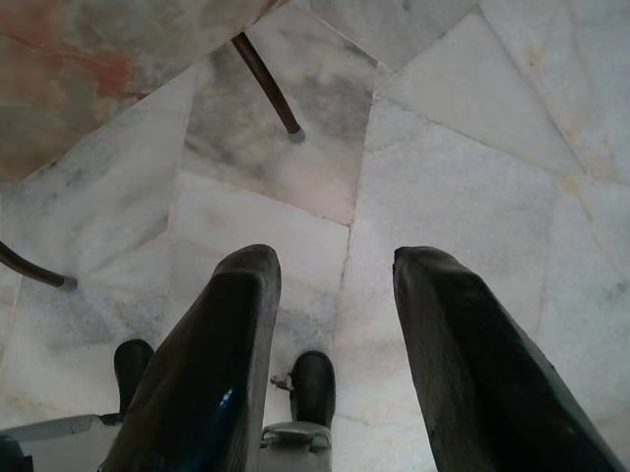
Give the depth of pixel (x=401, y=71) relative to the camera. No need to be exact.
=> 68 centimeters.
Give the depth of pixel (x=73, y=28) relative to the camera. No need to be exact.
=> 32 centimeters.
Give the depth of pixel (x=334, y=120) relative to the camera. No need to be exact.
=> 68 centimeters.
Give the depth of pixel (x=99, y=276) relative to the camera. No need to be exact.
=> 67 centimeters.
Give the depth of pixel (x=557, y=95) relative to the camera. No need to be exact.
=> 67 centimeters.
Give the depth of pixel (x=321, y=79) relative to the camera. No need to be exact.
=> 69 centimeters.
